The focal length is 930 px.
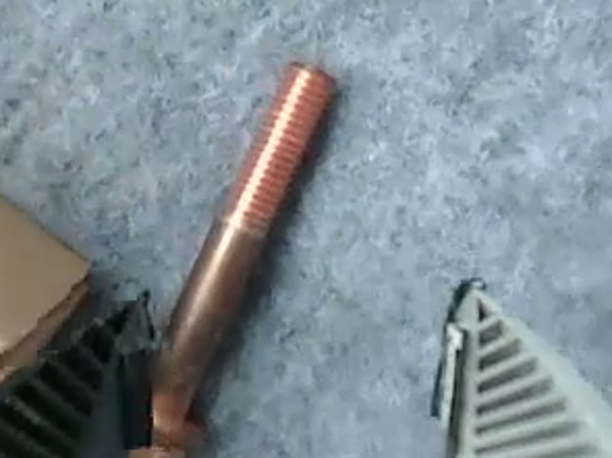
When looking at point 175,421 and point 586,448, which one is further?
point 175,421

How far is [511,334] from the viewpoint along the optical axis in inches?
4.75

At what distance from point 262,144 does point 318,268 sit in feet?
0.08

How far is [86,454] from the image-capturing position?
0.336ft

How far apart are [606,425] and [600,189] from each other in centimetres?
7.0

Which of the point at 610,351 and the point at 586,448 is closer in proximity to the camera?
the point at 586,448

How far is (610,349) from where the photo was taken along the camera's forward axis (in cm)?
17.1

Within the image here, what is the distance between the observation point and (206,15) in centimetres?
16.0

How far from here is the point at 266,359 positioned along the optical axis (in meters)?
0.17

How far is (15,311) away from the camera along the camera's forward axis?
12.5cm

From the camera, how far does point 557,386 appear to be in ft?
0.36

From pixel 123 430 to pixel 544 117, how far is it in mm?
89

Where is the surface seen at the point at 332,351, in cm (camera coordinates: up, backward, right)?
(-2.2, -17.1, 0.5)

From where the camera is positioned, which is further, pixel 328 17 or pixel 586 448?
pixel 328 17

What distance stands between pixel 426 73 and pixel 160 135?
0.155 ft

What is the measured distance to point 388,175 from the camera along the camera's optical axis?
165 mm

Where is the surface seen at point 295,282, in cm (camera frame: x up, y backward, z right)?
(-1.0, -16.8, -0.2)

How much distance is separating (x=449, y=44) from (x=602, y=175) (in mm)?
34

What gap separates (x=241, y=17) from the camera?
16.0cm

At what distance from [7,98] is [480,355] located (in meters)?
0.10

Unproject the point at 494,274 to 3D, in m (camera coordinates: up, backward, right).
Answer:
(-0.008, -0.168, 0.033)
